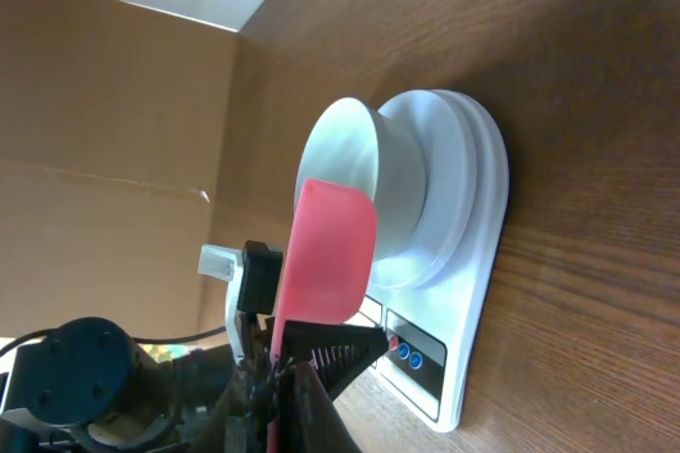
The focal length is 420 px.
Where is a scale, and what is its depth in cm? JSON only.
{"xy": [422, 303], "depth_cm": 28.0}
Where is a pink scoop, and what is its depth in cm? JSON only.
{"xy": [329, 261], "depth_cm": 11.3}
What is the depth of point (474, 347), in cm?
26.6
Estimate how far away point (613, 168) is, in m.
0.20
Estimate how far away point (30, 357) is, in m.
0.22
